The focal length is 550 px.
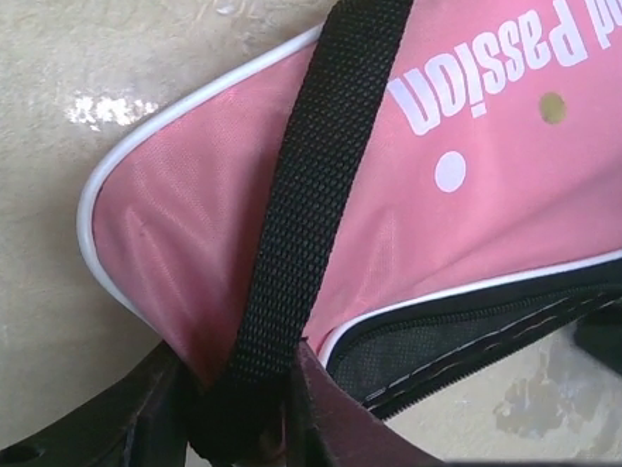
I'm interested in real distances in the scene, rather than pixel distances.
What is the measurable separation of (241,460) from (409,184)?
8.7 centimetres

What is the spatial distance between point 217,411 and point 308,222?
0.162ft

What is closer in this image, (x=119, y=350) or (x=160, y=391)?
(x=160, y=391)

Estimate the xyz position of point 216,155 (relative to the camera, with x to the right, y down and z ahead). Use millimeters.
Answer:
(-24, -20, 140)

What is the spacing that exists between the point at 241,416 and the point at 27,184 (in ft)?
0.26

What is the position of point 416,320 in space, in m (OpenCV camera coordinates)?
(0.033, 0.028, 0.176)

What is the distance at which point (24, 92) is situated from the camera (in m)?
0.13

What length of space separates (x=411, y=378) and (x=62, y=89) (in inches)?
5.28

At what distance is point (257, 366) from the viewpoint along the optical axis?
126 mm

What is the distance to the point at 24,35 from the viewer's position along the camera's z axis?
0.419ft

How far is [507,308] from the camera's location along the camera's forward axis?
193mm

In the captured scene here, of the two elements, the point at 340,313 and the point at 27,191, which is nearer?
the point at 27,191

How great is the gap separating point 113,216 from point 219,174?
28 millimetres

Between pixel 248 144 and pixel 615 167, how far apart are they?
11.9 centimetres

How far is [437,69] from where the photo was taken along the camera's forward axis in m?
0.15

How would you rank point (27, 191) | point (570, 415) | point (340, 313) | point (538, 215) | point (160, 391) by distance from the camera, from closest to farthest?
point (160, 391) → point (27, 191) → point (340, 313) → point (538, 215) → point (570, 415)

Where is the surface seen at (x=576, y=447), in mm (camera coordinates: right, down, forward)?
(112, 91, 236)

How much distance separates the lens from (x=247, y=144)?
14.3cm

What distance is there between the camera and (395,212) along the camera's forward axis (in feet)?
0.50

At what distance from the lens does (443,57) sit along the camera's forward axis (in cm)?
15.2

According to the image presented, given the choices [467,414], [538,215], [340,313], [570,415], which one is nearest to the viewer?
[340,313]

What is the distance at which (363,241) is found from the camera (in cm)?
15.0
